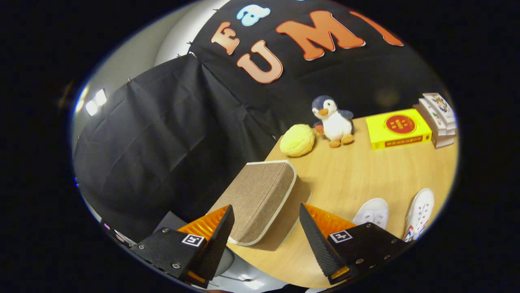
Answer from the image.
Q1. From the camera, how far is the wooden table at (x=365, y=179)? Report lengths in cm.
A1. approx. 30.4 centimeters

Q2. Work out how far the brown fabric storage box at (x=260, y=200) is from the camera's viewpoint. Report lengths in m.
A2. approx. 0.280 meters

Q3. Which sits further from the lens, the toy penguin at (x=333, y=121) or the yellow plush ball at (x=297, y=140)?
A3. the yellow plush ball

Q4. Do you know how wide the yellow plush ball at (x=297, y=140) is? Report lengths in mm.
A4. approx. 156 millimeters

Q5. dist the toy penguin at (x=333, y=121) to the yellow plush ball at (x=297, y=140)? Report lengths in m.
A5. approx. 0.178 meters

